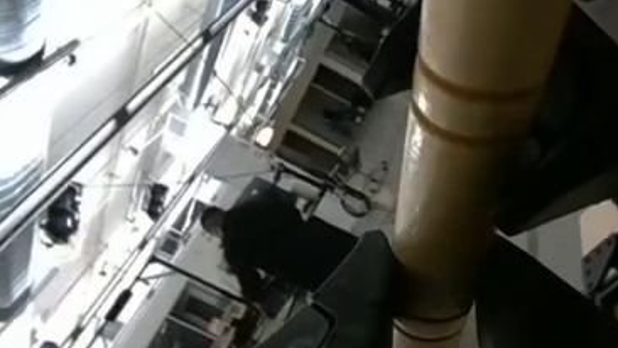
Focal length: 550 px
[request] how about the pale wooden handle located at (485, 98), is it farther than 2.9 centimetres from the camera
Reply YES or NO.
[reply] YES
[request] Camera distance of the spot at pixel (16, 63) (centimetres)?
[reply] 251.8 centimetres
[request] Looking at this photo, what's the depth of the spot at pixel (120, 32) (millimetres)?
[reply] 3516 millimetres
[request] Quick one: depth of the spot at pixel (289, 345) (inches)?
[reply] 2.5 inches
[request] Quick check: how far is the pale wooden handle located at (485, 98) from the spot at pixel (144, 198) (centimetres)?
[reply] 465.9 centimetres
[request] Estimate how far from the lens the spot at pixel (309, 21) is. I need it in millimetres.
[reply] 4893 millimetres
